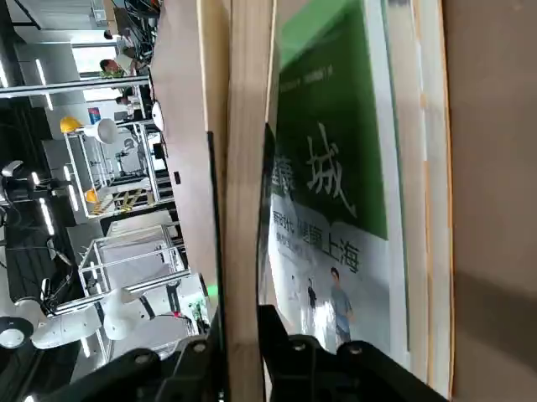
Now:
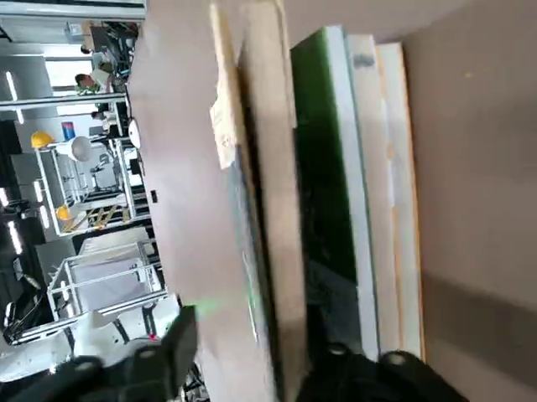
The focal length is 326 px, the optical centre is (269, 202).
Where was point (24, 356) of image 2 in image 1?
[59, 326]
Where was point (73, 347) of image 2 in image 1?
[103, 321]
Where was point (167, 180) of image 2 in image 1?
[190, 160]
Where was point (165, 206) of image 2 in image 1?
[188, 187]
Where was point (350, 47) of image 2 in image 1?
out of view
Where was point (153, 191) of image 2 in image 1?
[176, 172]
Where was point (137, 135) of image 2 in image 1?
[160, 116]
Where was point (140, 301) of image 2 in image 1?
[165, 281]
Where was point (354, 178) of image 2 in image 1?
[388, 128]
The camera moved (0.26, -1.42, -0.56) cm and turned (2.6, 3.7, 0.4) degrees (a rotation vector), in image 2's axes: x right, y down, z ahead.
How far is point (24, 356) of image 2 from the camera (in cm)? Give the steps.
Match in image 1: (59, 326)
Lens distortion: small
Corrected for the turn = (59, 326) rotated by (-2.6, -3.7, -0.4) degrees = (24, 351)
Shift in y = 351 - 356 = -5 px, too small to triangulate
Estimated depth ≈ 101.8 cm
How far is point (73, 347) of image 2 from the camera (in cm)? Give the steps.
Match in image 1: (103, 321)
Lens distortion: small
Corrected for the turn = (103, 321) rotated by (-2.6, -3.7, -0.4) degrees = (73, 344)
Shift in y = 344 - 347 = -3 px, too small to triangulate
Estimated depth ≈ 112.7 cm
